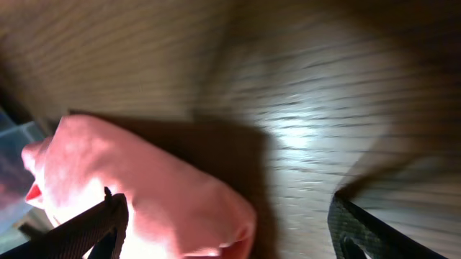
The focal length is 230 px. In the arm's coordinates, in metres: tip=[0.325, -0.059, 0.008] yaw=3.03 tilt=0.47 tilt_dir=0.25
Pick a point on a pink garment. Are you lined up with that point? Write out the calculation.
Pink garment: pixel (192, 219)
Going straight down, the gripper lands at: (246, 181)
Error right in the picture ≈ -0.015 m
Error up in the picture ≈ -0.009 m
Picture right, in the arm's axes = (cos(yaw), sin(yaw)) = (cos(3.03), sin(3.03)) = (-0.994, 0.111)
Picture up, in the arm's axes = (-sin(yaw), cos(yaw)) = (-0.111, -0.994)
Move = error right * picture right + error up * picture up = -0.015 * (-0.994, 0.111) + (-0.009) * (-0.111, -0.994) = (0.016, 0.007) m
New position = tip + move = (0.325, -0.059) + (0.016, 0.007) = (0.341, -0.052) m
Length of the move = sqrt(0.016^2 + 0.007^2) = 0.017 m
Lined up (within 0.02 m)? 0.017 < 0.02, so yes
